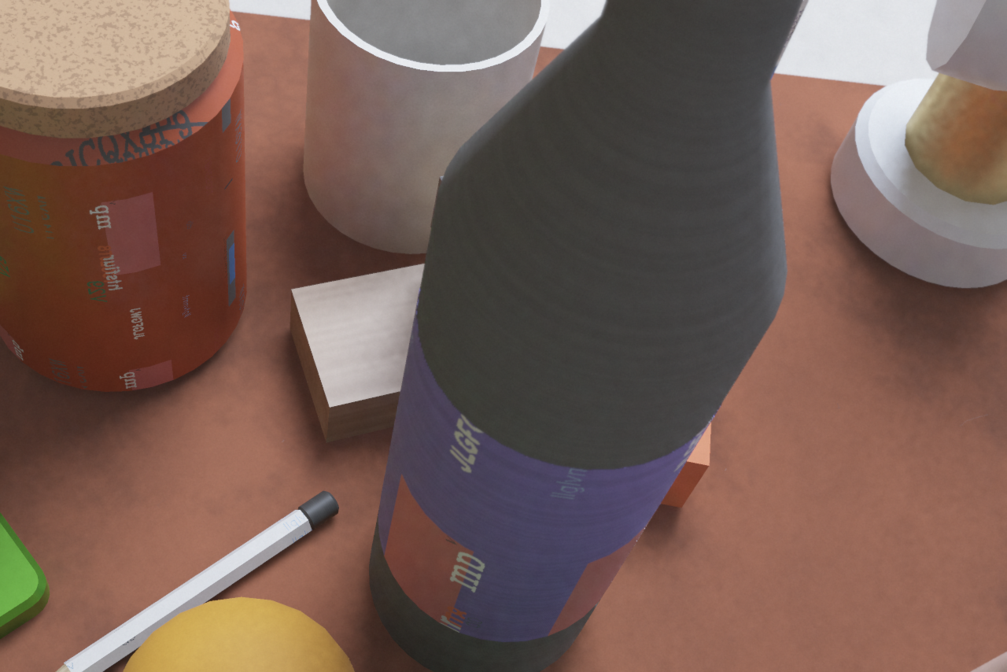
Operator: What's the z-distance of the spot at (x=426, y=472) from the camera in inches? Round it. Leave out the unit.
Robot: 12
Operator: How far from the spot at (x=426, y=472) is the spot at (x=140, y=113) in inches? Round it. Leave out the unit.
Robot: 5
Operator: From the camera, how far is the spot at (x=930, y=467) in inches? Round it. Leave out the unit.
Robot: 18
Operator: how far is it the spot at (x=704, y=442) to the spot at (x=930, y=467)
Use inches. Round it. Leave out the unit.
Robot: 4
Operator: Please give distance of the spot at (x=219, y=467) from the spot at (x=513, y=155). Use inches. Round it. Leave out the unit.
Robot: 9
